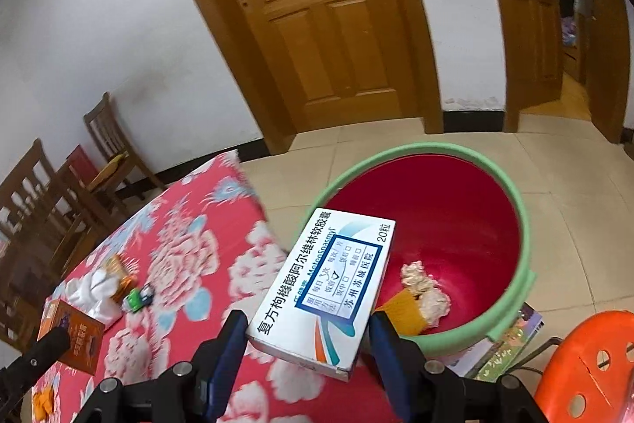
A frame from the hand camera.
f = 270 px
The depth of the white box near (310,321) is 11.2 centimetres.
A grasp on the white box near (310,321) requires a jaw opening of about 4.7 centimetres.
